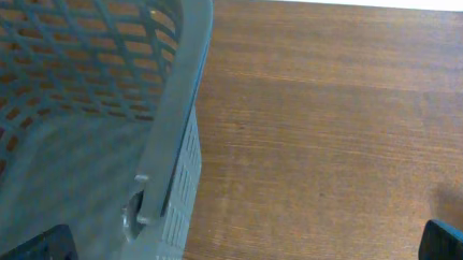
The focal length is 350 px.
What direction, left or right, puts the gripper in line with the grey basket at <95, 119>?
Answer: Left
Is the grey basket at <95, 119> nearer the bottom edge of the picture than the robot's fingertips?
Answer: No
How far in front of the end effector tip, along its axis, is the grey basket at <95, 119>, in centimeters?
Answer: 35.3 centimeters
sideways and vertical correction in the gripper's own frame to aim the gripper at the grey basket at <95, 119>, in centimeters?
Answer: Left: 21.2 centimeters; down: 13.6 centimeters
